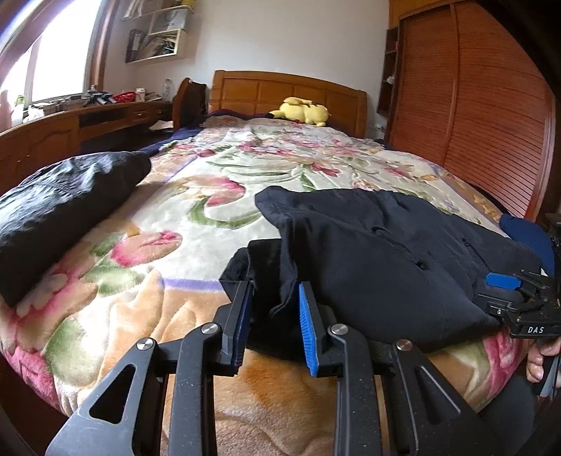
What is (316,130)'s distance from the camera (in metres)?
1.39

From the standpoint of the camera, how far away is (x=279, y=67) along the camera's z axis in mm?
1505

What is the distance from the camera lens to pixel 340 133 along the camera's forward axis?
1.43 metres

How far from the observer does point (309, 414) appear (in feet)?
0.27

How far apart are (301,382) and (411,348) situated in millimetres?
64

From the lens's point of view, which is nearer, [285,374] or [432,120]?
[285,374]

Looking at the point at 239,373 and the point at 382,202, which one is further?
the point at 382,202

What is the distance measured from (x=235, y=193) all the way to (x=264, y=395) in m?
0.31

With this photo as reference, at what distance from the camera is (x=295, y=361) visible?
108 millimetres

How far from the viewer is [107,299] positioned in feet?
0.43

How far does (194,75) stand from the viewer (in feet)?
4.83

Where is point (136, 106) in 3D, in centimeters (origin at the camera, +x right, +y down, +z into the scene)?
(-96.9, -90.7, 107.9)

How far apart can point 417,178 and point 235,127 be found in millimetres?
1046

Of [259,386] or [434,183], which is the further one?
[434,183]

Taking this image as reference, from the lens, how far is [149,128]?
1233 mm

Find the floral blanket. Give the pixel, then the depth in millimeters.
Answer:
(196,182), 384 millimeters

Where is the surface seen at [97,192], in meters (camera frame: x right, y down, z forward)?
(-0.250, -0.061, 0.224)

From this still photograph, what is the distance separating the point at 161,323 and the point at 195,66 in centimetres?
216.0
